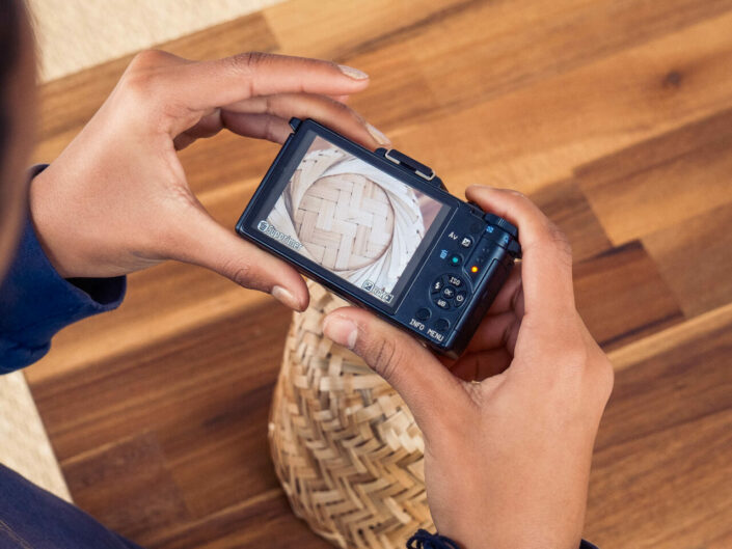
**What is the longest measurement of the digital camera at (382, 235)?**
It's about 11.0 cm long.

